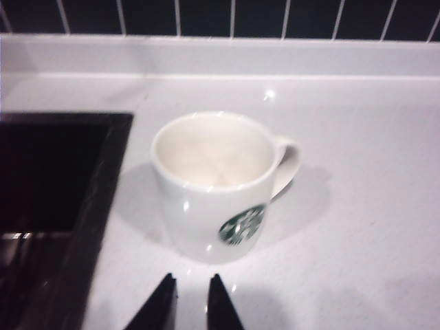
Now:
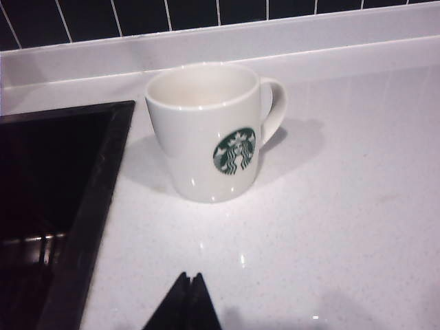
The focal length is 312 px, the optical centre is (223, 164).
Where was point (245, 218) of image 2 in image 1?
[243, 291]
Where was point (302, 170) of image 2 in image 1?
[306, 234]
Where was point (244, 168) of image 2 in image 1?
[249, 237]
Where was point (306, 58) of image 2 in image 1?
[316, 85]
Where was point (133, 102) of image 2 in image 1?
[132, 115]
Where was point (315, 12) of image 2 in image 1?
[334, 38]
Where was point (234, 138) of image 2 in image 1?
[245, 215]
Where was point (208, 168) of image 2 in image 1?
[213, 238]
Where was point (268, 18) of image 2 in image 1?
[283, 38]
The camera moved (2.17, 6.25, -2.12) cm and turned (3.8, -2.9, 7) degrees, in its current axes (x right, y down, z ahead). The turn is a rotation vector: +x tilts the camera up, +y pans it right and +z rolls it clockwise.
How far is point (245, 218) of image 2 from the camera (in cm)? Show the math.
Same point in image 1: (243, 291)
Lens distortion: small
Corrected for the turn = (243, 291) rotated by (-3.8, 2.9, -7) degrees = (277, 312)
Shift in y = 312 - 218 = 94 px
Pixels from centre = 312 - 164 = 148 px
Depth = (focal length * move down - pixels from centre * move ahead) / shift = (312 * 6.25 - 148 * (-2.12)) / 94 = (1950 - (-313.76)) / 94 = 2263.76 / 94 = 24.1 cm
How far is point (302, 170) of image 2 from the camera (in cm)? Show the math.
Same point in image 1: (306, 234)
Lens distortion: small
Corrected for the turn = (306, 234) rotated by (-3.8, 2.9, -7) degrees = (334, 245)
Shift in y = 245 - 170 = 75 px
Pixels from centre = 245 - 164 = 81 px
Depth = (focal length * move down - pixels from centre * move ahead) / shift = (312 * 6.25 - 81 * (-2.12)) / 75 = (1950 - (-171.72)) / 75 = 2121.72 / 75 = 28.3 cm
